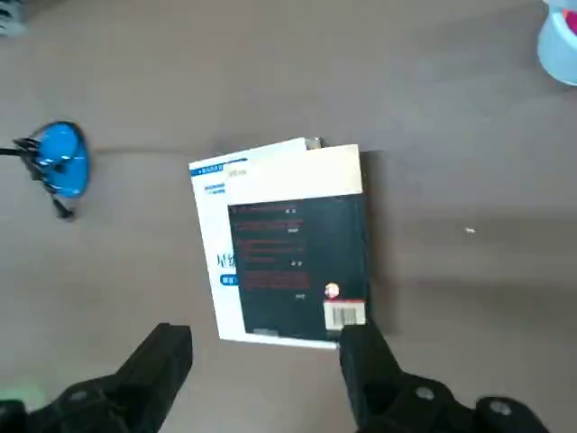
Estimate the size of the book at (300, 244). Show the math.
Physical size ~ 20.7 cm
Edge pixels: (290, 154), (311, 340)
Size in the image = sqrt((311 - 290)**2 + (340 - 154)**2) = 187 px
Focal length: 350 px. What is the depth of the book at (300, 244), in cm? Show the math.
Distance = focal length * physical size / size in the image = 350 * 20.7 / 187 = 38.7 cm
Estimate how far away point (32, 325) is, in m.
0.811
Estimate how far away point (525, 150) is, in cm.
31.8
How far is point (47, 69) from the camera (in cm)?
64.7
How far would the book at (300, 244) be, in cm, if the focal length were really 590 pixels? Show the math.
Distance = focal length * physical size / size in the image = 590 * 20.7 / 187 = 65.3 cm
